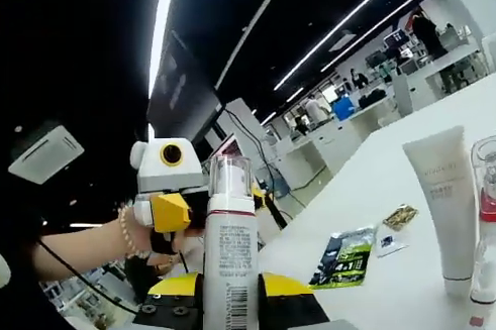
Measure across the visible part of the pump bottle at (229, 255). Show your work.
Physical size ≈ 2.8 cm
Edge pixels: (204, 255), (258, 255)
Apparent size = 258 - 204 = 54 px
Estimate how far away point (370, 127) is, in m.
2.345
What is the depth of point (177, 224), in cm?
13.4
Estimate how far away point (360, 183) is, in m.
0.591
